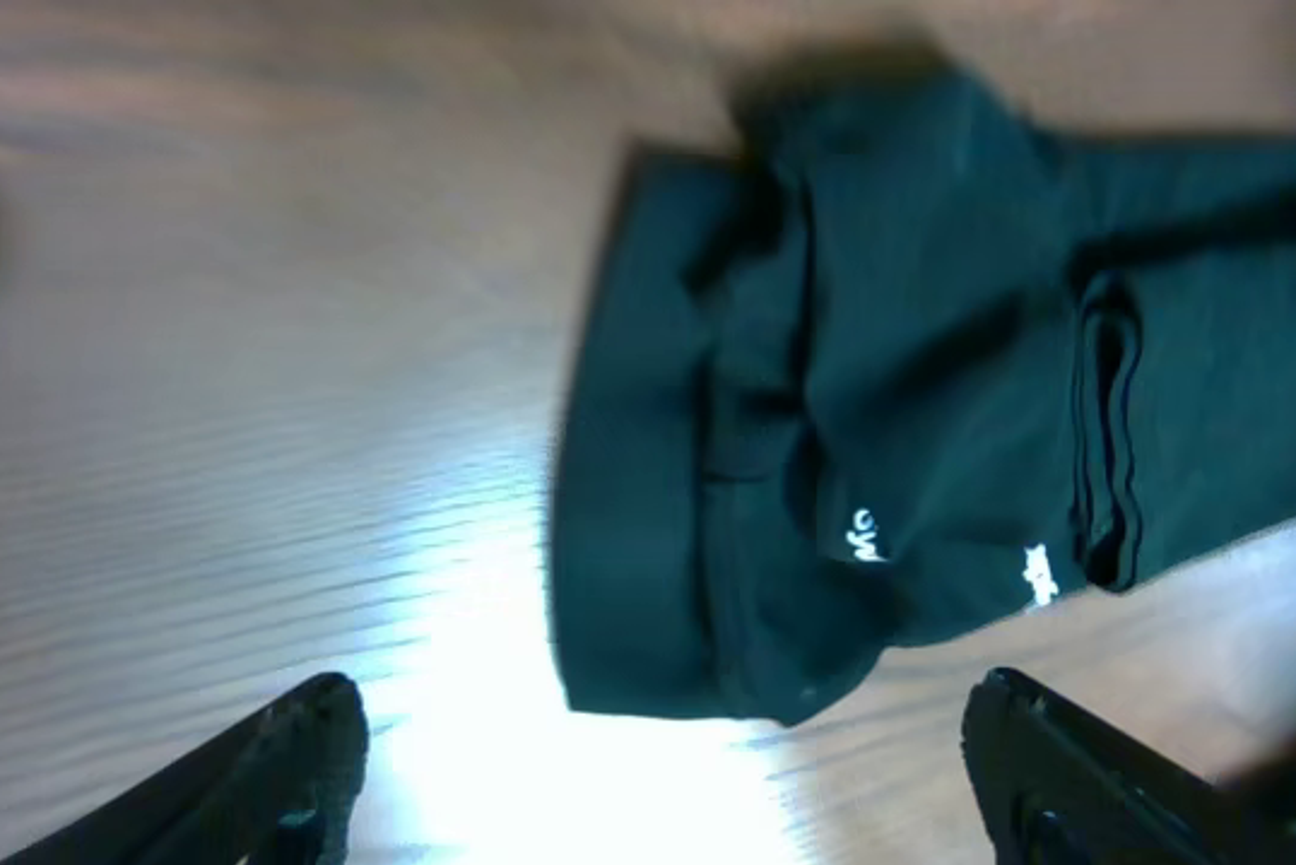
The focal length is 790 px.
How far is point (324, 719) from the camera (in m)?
0.085
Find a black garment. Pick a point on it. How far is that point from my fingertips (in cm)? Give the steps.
Where the fingertips would meet: pixel (659, 711), depth ≈ 9.5 cm
Black garment: pixel (981, 338), depth ≈ 26.0 cm
Ahead = object depth - fingertip depth = 26.0 - 9.5 = 16.5 cm
Right of the fingertips ≈ 10.5 cm
Down from the fingertips ≈ -6.6 cm
Distance = sqrt(ahead^2 + right^2 + down^2) = sqrt(16.5^2 + 10.5^2 + (-6.6)^2) = 20.6 cm
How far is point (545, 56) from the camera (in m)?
0.234
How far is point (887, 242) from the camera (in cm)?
24.2
